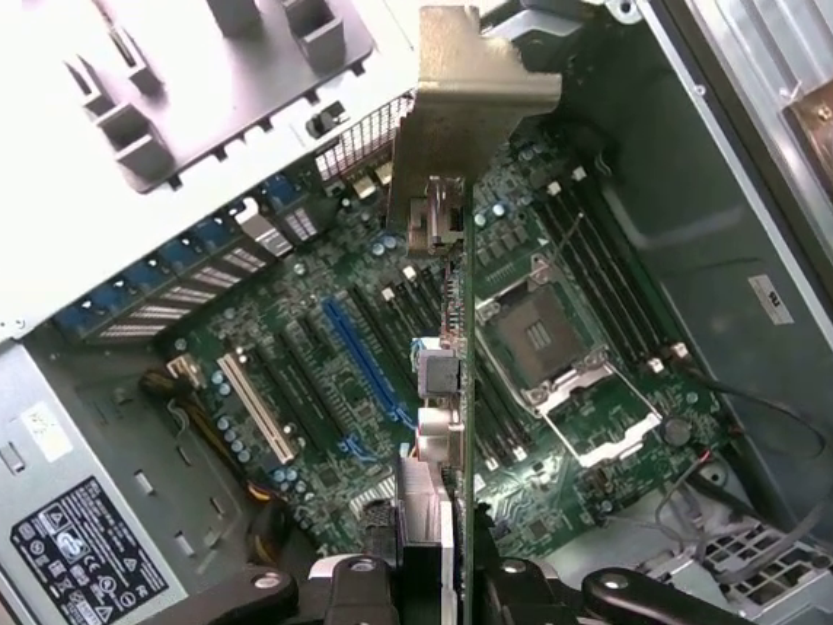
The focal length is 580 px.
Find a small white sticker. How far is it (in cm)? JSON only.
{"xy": [40, 421], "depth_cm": 26.4}
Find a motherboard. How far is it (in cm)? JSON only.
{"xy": [299, 360], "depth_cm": 40.7}
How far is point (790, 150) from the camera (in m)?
0.434
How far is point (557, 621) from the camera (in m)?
0.087
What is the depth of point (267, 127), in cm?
42.1
